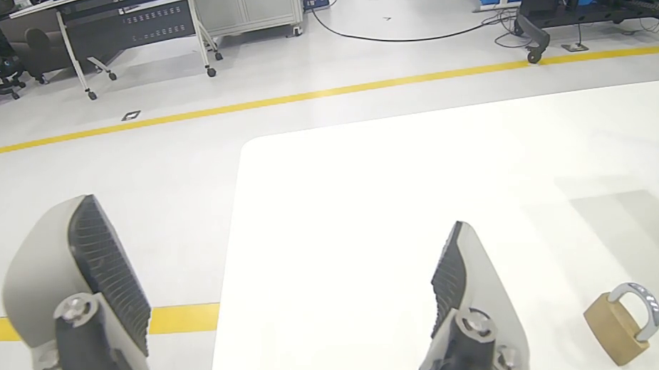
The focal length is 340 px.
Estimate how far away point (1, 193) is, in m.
2.014
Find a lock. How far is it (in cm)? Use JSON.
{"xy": [614, 329], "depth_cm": 23.9}
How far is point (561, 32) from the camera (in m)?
2.131
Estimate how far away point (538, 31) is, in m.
1.845
